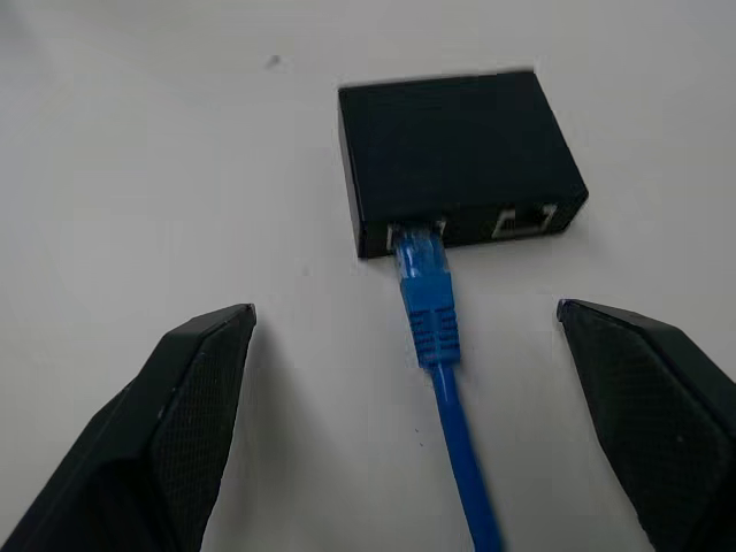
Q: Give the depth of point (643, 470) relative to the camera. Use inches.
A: 2.8 in
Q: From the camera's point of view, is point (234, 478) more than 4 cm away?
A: yes
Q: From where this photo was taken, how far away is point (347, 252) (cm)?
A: 12.1 cm
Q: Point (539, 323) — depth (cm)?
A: 11.3 cm
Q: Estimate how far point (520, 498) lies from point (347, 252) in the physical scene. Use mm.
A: 70 mm
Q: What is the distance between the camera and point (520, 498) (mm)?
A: 94 mm
